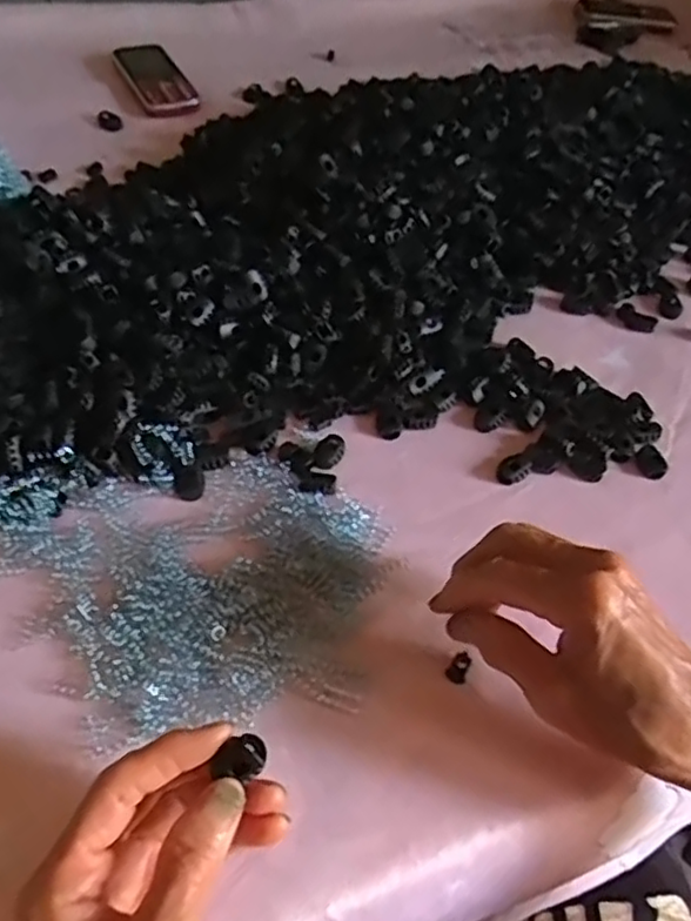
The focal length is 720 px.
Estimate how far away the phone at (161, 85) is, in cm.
70.3
